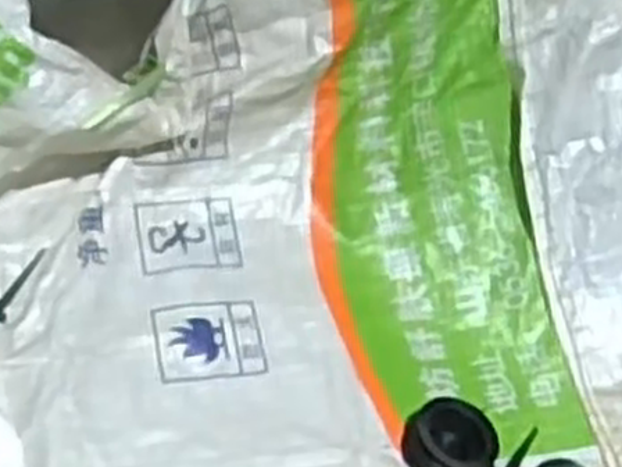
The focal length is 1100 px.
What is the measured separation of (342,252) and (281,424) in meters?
0.164

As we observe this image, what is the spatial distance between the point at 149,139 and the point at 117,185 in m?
0.050

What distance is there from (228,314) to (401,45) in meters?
0.262

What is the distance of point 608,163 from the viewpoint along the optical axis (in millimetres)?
891

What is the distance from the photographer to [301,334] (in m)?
0.852

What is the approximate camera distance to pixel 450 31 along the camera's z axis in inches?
35.72

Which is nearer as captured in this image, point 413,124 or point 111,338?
point 111,338

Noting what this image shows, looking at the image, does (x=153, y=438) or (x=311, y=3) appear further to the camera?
(x=311, y=3)

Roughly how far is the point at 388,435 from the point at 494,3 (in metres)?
0.349

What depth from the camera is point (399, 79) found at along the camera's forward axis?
0.913 m

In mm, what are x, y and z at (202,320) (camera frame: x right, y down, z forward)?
(-84, 67, 844)

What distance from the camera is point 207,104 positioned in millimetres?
880

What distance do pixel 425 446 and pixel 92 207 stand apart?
0.311 meters

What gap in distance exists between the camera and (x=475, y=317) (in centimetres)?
90.0

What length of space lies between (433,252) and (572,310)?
0.112m

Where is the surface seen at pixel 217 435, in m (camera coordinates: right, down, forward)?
(-0.067, 0.144, 0.786)

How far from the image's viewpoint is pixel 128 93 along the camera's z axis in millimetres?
838

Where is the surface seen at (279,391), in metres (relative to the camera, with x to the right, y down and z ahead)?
(-0.024, 0.118, 0.832)

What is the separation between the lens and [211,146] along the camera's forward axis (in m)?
0.901

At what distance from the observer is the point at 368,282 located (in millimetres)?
900
